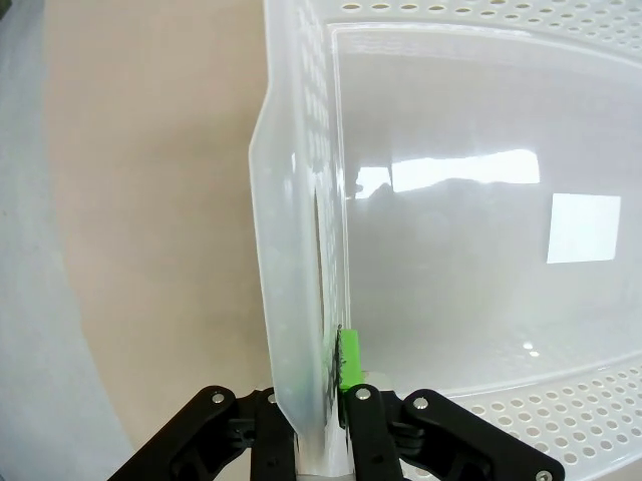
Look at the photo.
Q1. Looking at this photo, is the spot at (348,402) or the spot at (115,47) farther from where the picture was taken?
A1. The spot at (115,47)

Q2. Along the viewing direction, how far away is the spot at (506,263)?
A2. 6.4 inches

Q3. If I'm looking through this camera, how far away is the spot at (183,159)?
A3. 6.3 inches

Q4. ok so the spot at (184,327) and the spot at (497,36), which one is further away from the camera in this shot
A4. The spot at (184,327)

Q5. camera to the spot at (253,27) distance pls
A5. 5.7 inches

